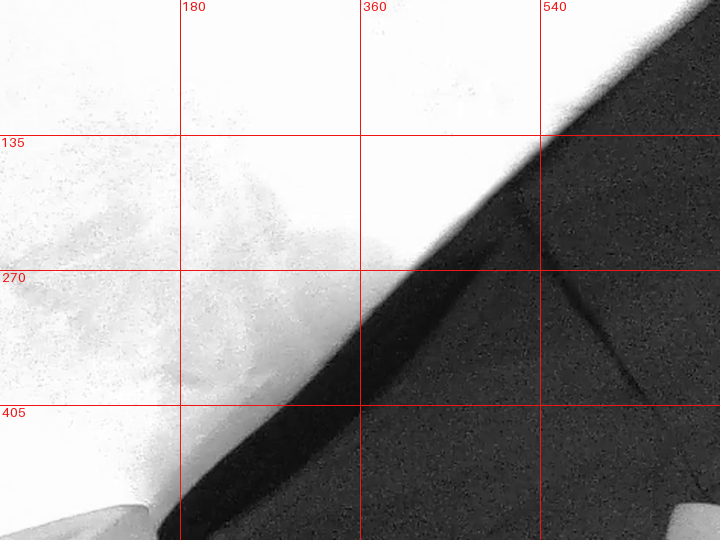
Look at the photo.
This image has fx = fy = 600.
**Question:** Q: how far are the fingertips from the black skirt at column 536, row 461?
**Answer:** 8.9 centimeters

